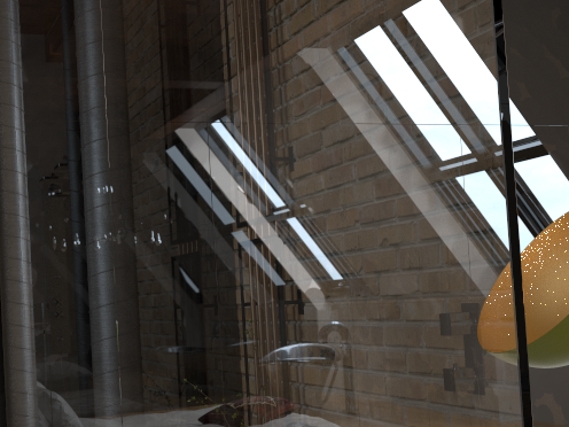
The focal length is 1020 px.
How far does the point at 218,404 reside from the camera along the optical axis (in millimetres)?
1454

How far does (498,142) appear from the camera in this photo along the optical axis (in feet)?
2.56

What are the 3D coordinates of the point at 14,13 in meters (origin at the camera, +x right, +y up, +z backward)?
(-0.88, 0.65, -3.36)

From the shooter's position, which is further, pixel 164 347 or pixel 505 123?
pixel 164 347

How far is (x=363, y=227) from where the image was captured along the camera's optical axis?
100 cm

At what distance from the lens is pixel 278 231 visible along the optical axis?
122cm

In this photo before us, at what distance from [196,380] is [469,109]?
86cm

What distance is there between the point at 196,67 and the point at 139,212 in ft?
1.43

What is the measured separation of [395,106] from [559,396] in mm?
4558

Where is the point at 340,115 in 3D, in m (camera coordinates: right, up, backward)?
(0.06, 0.10, -1.05)

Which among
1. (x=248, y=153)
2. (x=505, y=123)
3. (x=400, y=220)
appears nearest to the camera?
(x=505, y=123)

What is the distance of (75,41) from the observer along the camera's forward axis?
2388 millimetres

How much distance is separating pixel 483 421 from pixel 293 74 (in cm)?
50

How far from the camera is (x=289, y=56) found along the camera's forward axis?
1.17 metres

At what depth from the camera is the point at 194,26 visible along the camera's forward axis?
151 cm

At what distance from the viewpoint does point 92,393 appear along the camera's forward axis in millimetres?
2332

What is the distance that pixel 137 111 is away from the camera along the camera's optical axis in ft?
6.08

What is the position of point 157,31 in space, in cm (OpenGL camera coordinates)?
(-21, 30, -170)

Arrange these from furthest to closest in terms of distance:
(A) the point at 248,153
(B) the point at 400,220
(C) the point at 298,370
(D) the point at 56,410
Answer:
(D) the point at 56,410, (A) the point at 248,153, (C) the point at 298,370, (B) the point at 400,220

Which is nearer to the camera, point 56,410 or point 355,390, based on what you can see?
point 355,390

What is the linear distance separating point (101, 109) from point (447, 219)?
1406mm

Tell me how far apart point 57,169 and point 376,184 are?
71.9 inches
